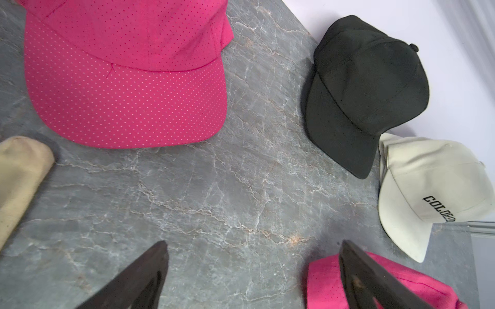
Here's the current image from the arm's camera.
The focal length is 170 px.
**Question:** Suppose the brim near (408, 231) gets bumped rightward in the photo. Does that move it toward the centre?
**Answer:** no

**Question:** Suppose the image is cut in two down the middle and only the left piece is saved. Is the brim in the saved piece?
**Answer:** no

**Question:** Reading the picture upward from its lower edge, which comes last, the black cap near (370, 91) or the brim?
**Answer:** the black cap

